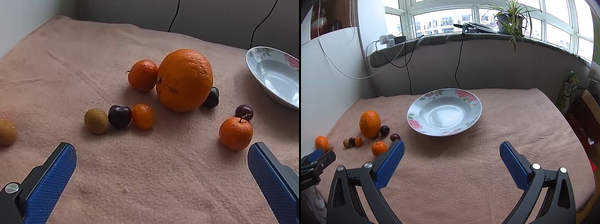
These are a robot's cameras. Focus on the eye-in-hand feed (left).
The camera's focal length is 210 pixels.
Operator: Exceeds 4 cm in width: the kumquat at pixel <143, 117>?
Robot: no
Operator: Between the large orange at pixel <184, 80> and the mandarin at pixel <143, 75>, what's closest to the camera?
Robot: the large orange
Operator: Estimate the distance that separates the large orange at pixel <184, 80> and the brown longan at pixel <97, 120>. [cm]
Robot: approximately 9.8 cm
